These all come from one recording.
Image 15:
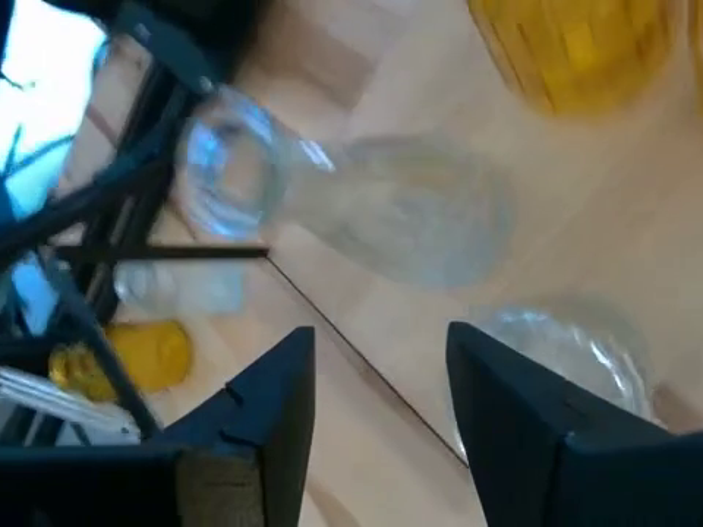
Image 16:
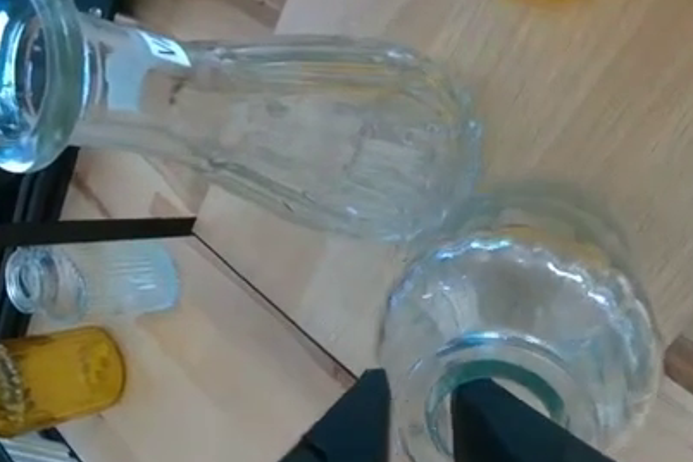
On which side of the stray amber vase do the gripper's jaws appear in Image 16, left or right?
right

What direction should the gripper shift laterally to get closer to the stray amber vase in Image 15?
right

